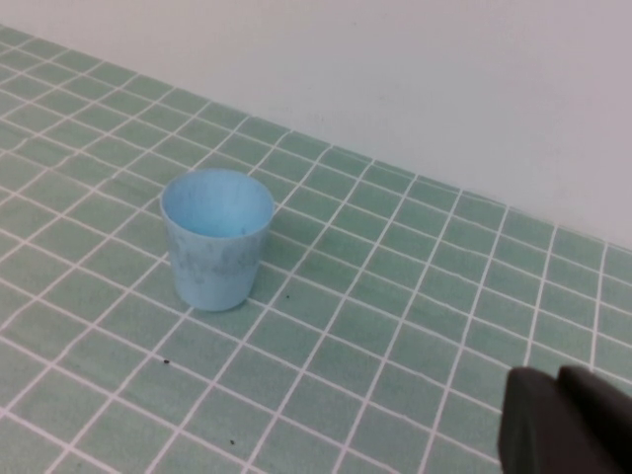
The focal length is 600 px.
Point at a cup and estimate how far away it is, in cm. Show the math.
Pixel: (218, 211)
Edges: (211, 169), (234, 305)
Span in pixels = √((234 − 211)² + (305 − 169)²) = 138 px
Real span ≈ 10.2 cm
Distance from the camera = focal length × real span / span in pixels = 600 × 10.2 / 138 = 44.3 cm
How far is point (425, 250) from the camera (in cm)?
53.7
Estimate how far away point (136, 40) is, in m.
0.66
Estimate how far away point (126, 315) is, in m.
0.43
